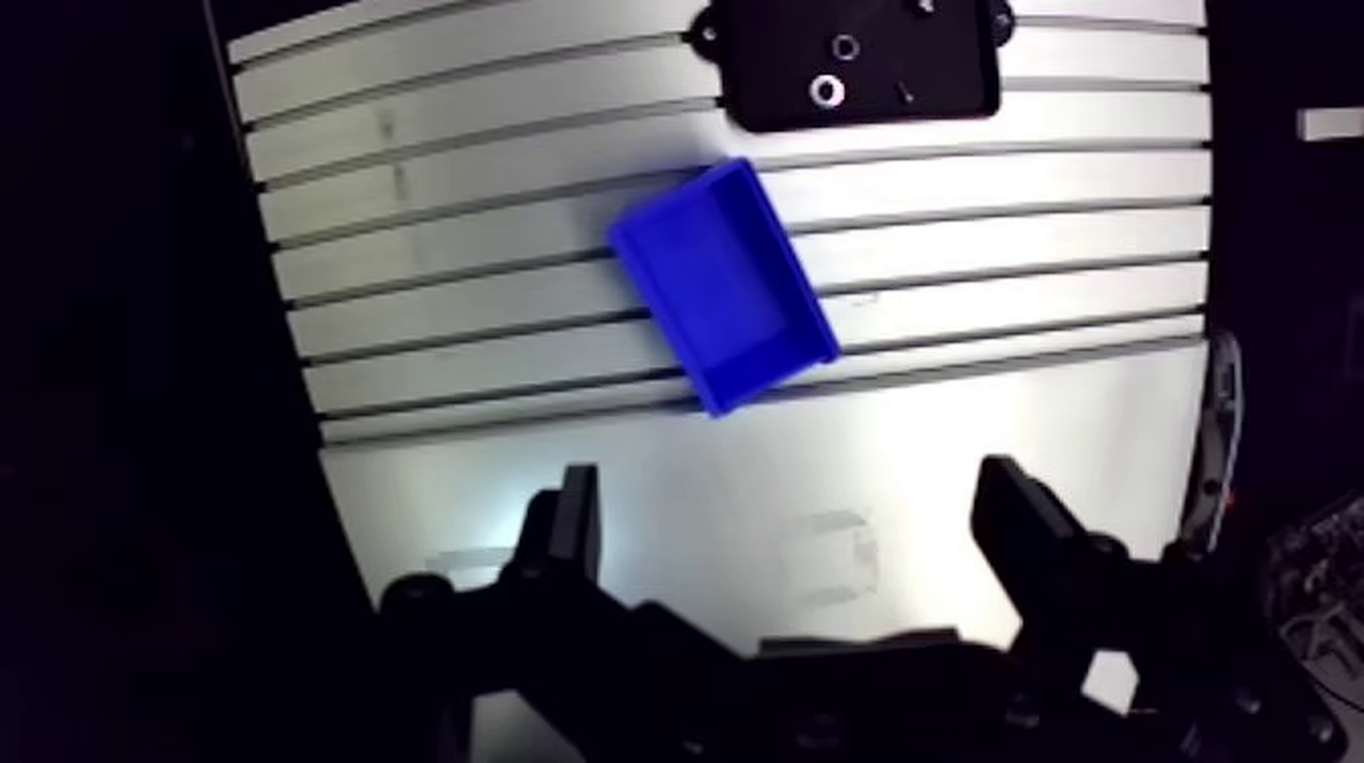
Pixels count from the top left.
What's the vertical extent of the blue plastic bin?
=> 0.029 meters
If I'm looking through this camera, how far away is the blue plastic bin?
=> 0.573 meters
